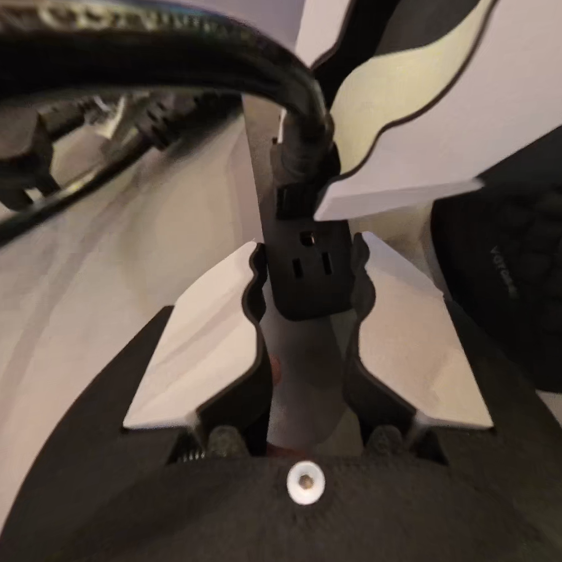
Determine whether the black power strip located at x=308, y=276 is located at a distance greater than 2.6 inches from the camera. yes
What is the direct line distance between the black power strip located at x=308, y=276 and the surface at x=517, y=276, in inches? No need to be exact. ~4 inches
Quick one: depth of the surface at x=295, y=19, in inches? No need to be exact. ~7 inches
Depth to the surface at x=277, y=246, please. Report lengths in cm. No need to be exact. ~13 centimetres
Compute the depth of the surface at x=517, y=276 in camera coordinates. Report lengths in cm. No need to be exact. ~13 centimetres
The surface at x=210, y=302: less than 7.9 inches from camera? yes
